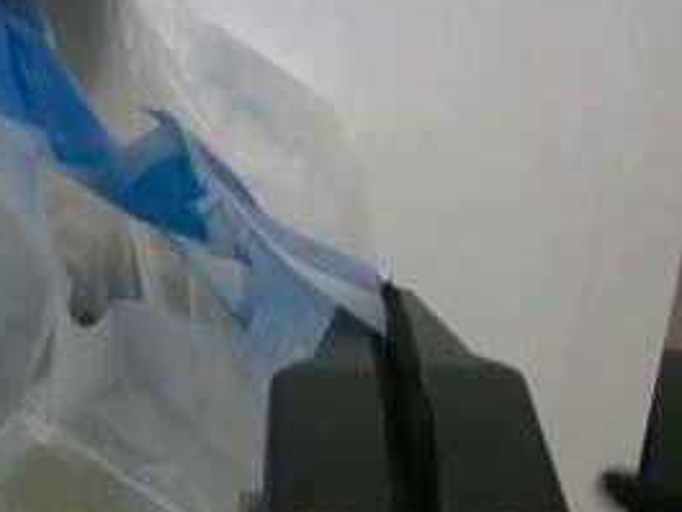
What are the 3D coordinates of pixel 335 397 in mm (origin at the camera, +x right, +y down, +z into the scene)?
(-1, 14, 107)

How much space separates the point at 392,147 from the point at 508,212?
10.6 centimetres

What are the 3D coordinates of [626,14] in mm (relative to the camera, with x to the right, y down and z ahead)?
(185, -116, 558)

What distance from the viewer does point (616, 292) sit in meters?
0.628

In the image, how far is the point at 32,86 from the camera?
0.180 meters

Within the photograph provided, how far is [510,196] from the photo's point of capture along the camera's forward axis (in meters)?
0.535

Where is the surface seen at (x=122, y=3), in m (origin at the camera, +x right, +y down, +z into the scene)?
(-0.086, -0.074, 0.333)

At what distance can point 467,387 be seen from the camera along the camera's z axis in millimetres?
110

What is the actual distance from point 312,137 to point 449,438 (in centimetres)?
30.2

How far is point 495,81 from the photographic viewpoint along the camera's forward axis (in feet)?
1.651

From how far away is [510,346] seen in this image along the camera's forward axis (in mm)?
571

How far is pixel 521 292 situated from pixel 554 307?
0.039m

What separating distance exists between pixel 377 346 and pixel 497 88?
1.303 ft

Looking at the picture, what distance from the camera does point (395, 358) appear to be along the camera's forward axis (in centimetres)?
12.2

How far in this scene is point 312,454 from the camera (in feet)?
0.322

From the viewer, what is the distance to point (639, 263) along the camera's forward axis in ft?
2.090
